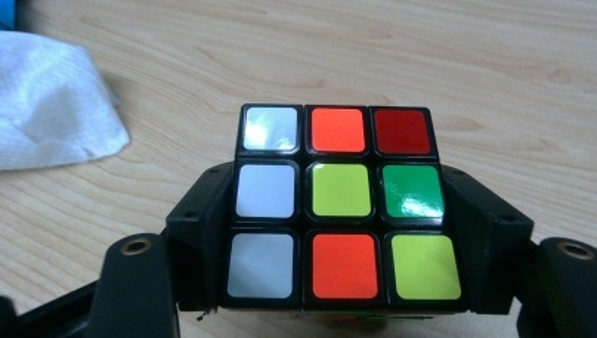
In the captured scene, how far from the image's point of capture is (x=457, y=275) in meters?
0.08

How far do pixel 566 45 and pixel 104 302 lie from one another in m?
0.28

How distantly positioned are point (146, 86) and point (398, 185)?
0.604 ft

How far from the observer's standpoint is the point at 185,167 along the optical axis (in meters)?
0.17

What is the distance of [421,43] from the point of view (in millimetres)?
217

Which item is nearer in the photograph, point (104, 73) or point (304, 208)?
point (304, 208)

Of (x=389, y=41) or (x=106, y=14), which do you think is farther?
(x=106, y=14)

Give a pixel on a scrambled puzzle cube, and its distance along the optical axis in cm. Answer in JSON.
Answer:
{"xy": [340, 201], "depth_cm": 8.7}

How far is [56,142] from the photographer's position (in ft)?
0.57

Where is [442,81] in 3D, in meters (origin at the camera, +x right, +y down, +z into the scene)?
(0.088, -0.053, 0.195)

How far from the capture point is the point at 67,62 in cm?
17.8

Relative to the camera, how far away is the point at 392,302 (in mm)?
75

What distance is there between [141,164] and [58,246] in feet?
0.17

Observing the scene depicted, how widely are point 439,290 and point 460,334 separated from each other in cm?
6.0

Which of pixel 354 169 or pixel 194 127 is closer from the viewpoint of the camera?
pixel 354 169

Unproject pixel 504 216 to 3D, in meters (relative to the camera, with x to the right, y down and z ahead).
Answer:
(0.044, 0.010, 0.068)

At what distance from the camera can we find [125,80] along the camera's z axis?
21.4 cm

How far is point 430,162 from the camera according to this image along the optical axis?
92mm
